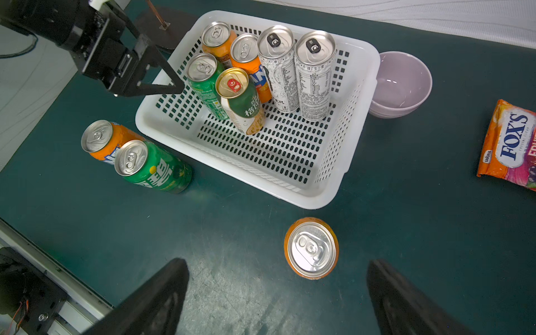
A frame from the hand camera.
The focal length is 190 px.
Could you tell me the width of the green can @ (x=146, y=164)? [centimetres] To grasp the green can @ (x=146, y=164), the gripper must open about 6.3 centimetres.
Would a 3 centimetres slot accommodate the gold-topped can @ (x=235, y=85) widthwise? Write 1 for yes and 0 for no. 0
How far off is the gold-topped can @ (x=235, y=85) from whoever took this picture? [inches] The gold-topped can @ (x=235, y=85) appears at a camera distance of 11.6 inches.
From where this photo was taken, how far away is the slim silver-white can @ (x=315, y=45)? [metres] The slim silver-white can @ (x=315, y=45) sits 0.255 metres from the camera.
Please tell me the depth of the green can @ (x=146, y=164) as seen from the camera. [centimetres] The camera sees the green can @ (x=146, y=164) at a depth of 28.3 centimetres.
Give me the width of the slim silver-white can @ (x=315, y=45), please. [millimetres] A grasp on the slim silver-white can @ (x=315, y=45) requires a jaw opening of about 50 millimetres.
